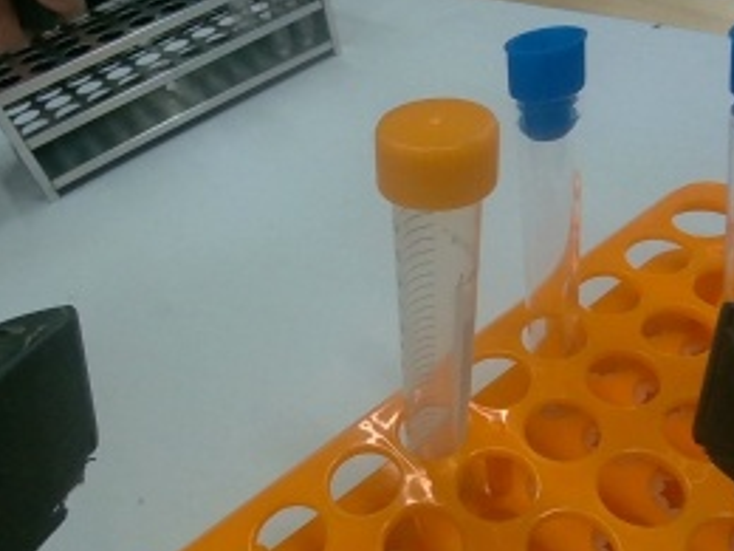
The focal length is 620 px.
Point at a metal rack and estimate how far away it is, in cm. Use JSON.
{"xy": [128, 72], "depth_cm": 41.0}
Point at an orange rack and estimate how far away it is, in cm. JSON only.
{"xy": [568, 549], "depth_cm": 13.3}
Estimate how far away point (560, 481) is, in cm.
14.1
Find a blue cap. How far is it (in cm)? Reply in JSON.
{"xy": [546, 69], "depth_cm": 12.3}
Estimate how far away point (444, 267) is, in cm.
11.4
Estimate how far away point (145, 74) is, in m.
0.409
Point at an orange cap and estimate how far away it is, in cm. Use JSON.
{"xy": [436, 134], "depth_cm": 9.9}
